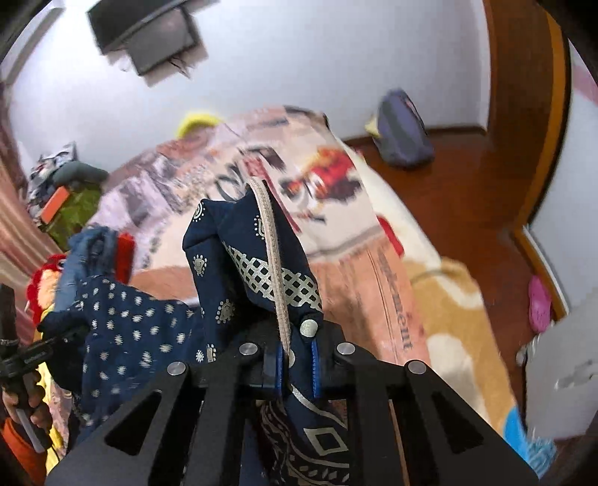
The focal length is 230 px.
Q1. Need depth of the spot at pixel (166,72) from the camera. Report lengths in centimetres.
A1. 89.5 centimetres.

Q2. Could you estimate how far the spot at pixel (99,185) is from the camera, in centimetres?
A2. 133.1 centimetres.

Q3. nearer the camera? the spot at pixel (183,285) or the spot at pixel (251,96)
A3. The spot at pixel (183,285).

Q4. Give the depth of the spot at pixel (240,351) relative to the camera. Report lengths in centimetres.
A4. 7.6 centimetres.

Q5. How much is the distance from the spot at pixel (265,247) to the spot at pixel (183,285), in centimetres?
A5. 24.6 centimetres.

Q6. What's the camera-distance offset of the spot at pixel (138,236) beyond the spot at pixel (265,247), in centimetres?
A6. 41.5 centimetres.

